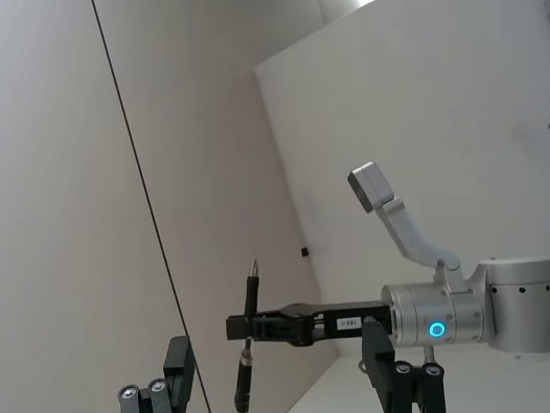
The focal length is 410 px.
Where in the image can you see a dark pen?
(243,379)

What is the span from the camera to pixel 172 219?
631mm

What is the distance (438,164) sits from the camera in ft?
2.625

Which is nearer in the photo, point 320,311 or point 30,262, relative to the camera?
point 320,311

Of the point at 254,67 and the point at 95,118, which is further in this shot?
the point at 254,67

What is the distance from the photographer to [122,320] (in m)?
0.522

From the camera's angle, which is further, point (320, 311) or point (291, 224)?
point (291, 224)

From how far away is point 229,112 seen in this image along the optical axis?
0.820 meters

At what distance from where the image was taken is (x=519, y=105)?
28.84 inches

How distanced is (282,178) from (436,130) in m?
0.329

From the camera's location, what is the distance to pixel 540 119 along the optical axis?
72.2 cm

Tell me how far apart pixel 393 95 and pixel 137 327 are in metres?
0.630

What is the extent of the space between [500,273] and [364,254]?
20.20 inches

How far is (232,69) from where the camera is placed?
86.7 centimetres

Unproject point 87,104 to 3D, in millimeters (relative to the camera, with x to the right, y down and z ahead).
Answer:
(-258, -141, 556)

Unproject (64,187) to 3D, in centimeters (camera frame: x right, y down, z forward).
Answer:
(-26.1, -2.3, 50.0)

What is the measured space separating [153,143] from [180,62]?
0.629ft

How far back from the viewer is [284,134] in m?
0.928
